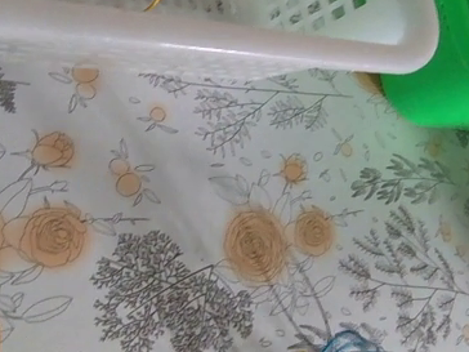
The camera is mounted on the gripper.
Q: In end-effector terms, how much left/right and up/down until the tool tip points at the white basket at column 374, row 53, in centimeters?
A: right: 5 / up: 1
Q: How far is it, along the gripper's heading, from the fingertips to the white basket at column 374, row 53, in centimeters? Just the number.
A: 13
